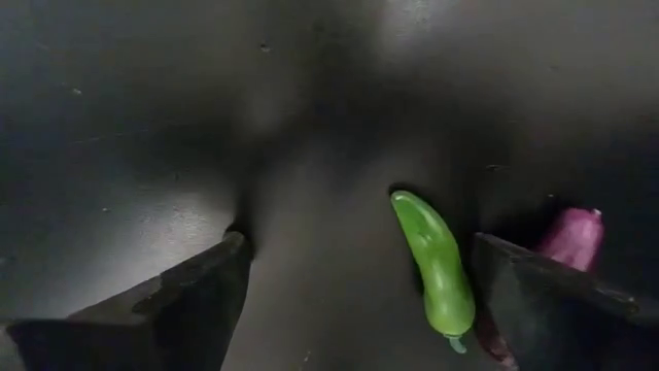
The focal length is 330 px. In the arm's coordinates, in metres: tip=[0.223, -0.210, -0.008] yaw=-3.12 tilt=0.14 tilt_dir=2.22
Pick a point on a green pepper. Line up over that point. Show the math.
Green pepper: at (436, 262)
Spot straight below the gripper: (361, 241)
Error right in the picture ≈ 0.020 m
Error up in the picture ≈ 0.002 m
Picture right, in the arm's axes = (cos(yaw), sin(yaw)) = (cos(-3.12), sin(-3.12)) = (-1.000, -0.022)
Picture up, in the arm's axes = (-sin(yaw), cos(yaw)) = (0.022, -1.000)
Move = error right × picture right + error up × picture up = 0.020 × (-1.000, -0.022) + 0.002 × (0.022, -1.000) = (-0.020, -0.002) m
Goal = tip + move = (0.223, -0.210) + (-0.020, -0.002) = (0.203, -0.212) m
Length of the move = √((-0.020)² + (-0.002)²) = 0.02010 m
Lined up already (within 0.02 m)? 0.02010 ≥ 0.02, so no
